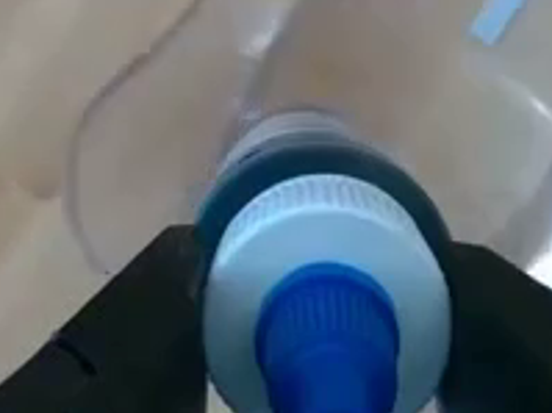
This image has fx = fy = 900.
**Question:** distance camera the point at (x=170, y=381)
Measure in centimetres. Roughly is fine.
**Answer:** 7 cm

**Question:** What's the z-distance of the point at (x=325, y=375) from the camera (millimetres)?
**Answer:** 82 mm

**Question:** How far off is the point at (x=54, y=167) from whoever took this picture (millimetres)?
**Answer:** 312 mm

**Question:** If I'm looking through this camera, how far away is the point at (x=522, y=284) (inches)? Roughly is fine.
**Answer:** 4 in

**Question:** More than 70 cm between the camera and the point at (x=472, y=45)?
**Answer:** no

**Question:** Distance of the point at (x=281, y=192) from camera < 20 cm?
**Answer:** yes

